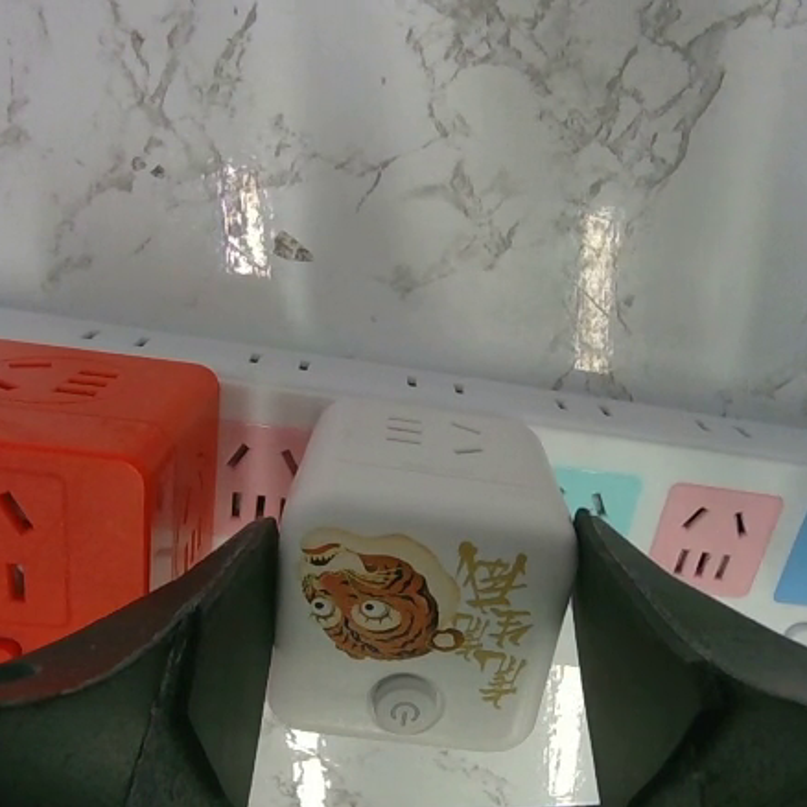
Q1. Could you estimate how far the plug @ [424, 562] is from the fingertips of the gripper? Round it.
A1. 2cm.

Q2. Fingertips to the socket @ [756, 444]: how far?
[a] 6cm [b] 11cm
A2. [b]

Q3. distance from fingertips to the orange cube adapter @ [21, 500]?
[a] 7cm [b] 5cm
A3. [a]

